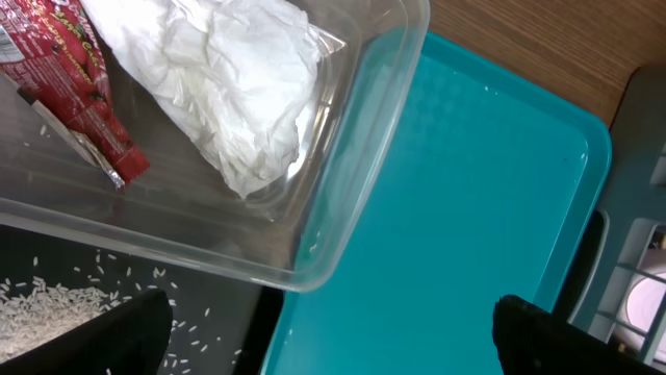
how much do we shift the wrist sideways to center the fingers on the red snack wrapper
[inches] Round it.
6 to the left
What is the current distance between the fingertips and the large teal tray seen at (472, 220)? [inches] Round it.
11
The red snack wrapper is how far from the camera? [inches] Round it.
8
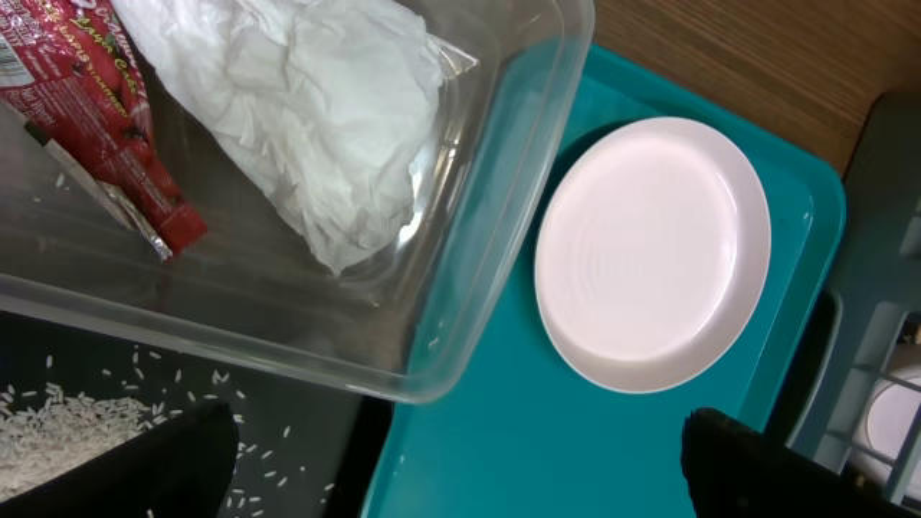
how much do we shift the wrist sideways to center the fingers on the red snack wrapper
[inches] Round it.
6 to the left
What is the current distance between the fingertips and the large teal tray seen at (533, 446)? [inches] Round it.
10
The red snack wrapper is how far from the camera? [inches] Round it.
8
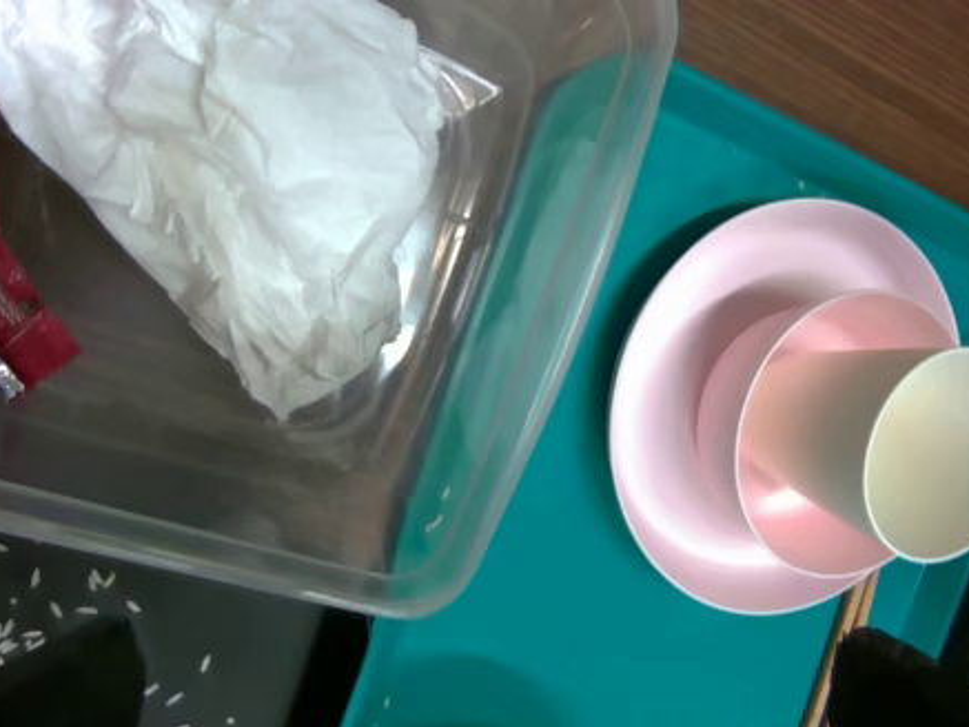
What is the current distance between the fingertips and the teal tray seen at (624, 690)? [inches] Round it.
11
